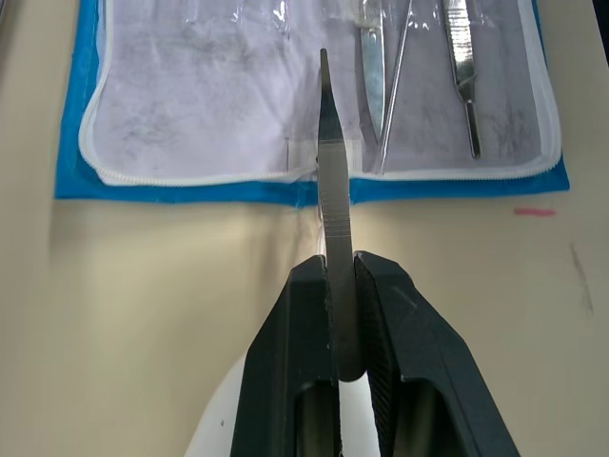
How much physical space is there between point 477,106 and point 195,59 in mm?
109

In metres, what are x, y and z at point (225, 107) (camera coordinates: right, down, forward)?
(-0.030, -0.044, 0.137)

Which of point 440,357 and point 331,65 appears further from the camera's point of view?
point 331,65

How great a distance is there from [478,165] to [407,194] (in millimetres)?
29

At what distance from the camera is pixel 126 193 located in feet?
0.416

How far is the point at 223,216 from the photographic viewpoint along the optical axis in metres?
0.136

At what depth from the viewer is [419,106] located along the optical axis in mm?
143

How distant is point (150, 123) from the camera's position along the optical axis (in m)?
0.133

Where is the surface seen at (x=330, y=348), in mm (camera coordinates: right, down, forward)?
(4, 21, 63)

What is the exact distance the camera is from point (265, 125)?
0.137m

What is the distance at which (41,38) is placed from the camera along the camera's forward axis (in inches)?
6.14

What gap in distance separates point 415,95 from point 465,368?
0.368 ft

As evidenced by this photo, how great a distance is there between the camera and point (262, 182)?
0.133 meters

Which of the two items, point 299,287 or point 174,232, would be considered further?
point 174,232

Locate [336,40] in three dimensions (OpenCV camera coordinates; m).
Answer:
(0.012, -0.074, 0.148)

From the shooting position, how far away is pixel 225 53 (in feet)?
0.465

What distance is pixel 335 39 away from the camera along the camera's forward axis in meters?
0.148

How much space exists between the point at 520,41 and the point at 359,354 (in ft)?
0.465

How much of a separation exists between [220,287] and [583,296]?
13.6 cm

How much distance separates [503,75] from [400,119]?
46 millimetres

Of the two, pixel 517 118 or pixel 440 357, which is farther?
pixel 517 118
